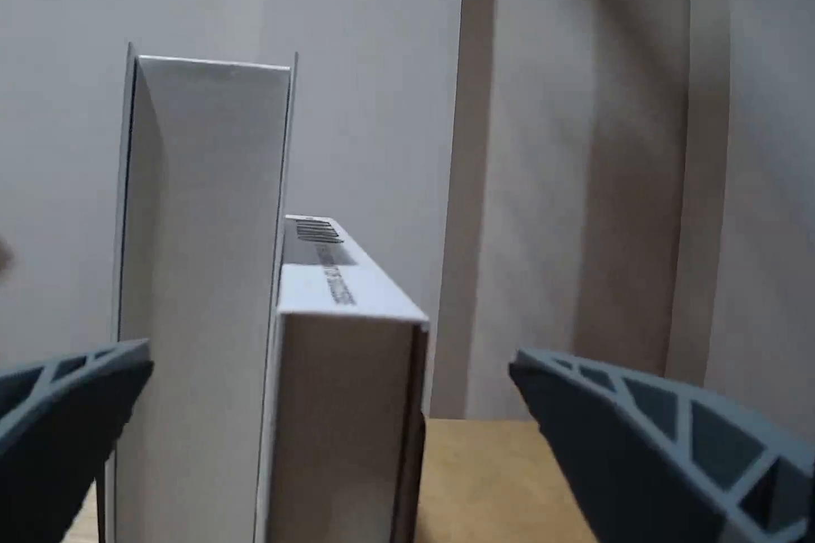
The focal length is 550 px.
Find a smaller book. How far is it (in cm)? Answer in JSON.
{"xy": [336, 498], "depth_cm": 11.6}
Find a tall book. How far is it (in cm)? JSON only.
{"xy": [204, 341], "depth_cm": 15.9}
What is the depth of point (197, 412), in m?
0.159
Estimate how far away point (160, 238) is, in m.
0.157
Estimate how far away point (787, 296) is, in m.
1.420
